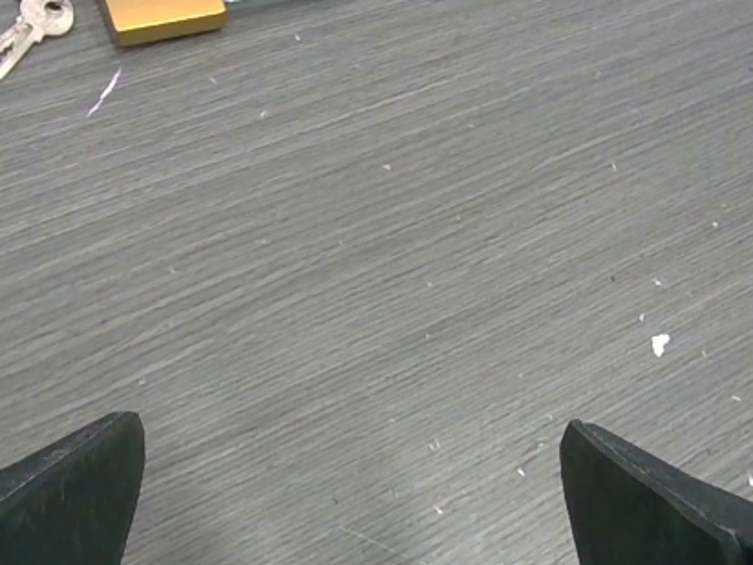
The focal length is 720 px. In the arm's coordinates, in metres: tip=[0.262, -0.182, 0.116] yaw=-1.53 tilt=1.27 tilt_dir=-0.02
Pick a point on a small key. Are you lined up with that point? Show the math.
Small key: pixel (44, 13)
Spot straight below the gripper: (298, 509)
Gap right in the picture ≈ -0.109 m
Gap up in the picture ≈ 0.188 m
Picture right, in the arm's axes = (cos(yaw), sin(yaw)) = (cos(-1.53), sin(-1.53)) = (0.041, -0.999)
Picture up, in the arm's axes = (-sin(yaw), cos(yaw)) = (0.999, 0.041)
Move = gap right × picture right + gap up × picture up = -0.109 × (0.041, -0.999) + 0.188 × (0.999, 0.041) = (0.183, 0.117) m
Target = tip + move = (0.262, -0.182) + (0.183, 0.117) = (0.445, -0.065) m
Distance to move = √(0.183² + 0.117²) = 0.217 m
Lined up (within 0.02 m)? 0.217 ≥ 0.02, so no
